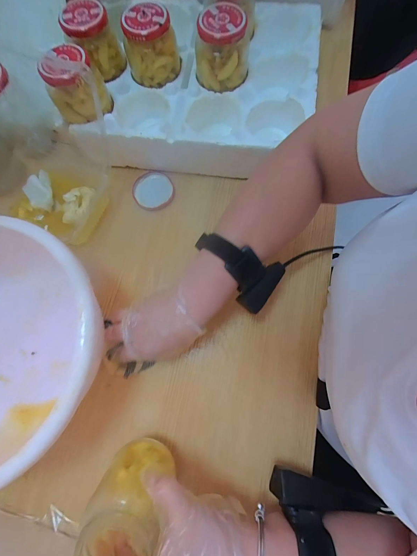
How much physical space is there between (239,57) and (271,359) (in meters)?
0.458

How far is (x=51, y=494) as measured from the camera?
1.085 feet

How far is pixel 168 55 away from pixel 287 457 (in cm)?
62.3

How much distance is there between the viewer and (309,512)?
26.2 centimetres

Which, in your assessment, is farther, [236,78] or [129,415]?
[236,78]

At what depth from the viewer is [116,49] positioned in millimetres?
414

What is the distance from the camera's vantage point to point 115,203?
44.0cm

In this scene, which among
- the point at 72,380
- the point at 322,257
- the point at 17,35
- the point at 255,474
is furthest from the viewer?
the point at 17,35

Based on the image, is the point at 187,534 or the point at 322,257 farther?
the point at 322,257

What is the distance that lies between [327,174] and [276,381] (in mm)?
276

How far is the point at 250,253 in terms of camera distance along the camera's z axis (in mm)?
277

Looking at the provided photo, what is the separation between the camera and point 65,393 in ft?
1.133

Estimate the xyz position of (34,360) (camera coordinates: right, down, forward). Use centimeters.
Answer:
(-25.9, 12.5, 37.3)

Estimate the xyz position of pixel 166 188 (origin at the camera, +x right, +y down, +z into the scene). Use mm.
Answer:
(-73, -155, 445)

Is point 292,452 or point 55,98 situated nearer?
point 292,452

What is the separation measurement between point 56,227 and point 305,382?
0.466 metres

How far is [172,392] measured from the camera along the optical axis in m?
0.371

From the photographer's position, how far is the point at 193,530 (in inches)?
8.86

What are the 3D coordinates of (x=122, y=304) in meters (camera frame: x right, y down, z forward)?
(-0.134, 0.042, 0.390)

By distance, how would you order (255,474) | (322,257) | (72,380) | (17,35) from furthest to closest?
(17,35) → (322,257) → (72,380) → (255,474)

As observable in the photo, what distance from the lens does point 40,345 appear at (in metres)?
0.380

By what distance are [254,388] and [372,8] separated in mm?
936

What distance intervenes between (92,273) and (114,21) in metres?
0.418
